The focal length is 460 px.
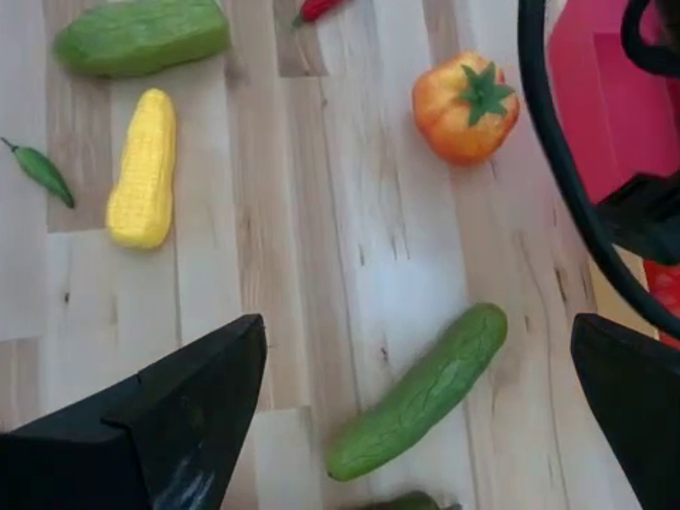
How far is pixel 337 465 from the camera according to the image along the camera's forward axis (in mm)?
298

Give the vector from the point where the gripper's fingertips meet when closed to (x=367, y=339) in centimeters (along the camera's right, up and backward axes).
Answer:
(0.2, -4.4, -23.8)

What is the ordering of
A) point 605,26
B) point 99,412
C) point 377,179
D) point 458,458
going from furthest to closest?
point 605,26, point 377,179, point 458,458, point 99,412

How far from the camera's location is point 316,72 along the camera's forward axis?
0.386 m

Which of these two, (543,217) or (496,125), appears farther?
(543,217)

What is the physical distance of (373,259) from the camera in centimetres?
35.8

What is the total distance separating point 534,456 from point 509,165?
235 mm

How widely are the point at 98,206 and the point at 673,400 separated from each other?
0.372 meters

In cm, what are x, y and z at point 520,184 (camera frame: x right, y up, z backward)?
(15.4, 6.0, -37.7)

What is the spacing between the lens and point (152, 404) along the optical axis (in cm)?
6.6

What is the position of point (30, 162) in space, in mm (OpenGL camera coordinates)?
(-221, 67, -346)

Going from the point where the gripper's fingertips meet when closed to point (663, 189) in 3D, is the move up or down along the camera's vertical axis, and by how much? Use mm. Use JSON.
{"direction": "up", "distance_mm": 49}

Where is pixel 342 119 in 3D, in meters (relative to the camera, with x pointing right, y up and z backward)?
(0.003, 0.111, -0.379)

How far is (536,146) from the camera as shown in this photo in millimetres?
385

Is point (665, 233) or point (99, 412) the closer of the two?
point (99, 412)

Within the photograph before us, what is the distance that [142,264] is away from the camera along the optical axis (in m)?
0.348

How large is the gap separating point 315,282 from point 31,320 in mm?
199

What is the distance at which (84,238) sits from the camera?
349 millimetres

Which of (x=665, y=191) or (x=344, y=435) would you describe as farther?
(x=344, y=435)

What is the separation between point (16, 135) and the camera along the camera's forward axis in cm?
36.1

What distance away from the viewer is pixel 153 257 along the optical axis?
0.349 metres

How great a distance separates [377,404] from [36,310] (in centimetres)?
24.8

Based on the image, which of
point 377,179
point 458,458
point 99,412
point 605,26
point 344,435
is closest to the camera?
point 99,412

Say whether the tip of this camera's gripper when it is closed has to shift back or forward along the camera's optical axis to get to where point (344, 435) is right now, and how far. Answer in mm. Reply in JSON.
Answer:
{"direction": "forward", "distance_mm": 198}

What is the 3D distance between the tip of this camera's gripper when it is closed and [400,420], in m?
0.211

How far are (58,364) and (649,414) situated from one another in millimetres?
360

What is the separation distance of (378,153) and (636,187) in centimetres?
20.6
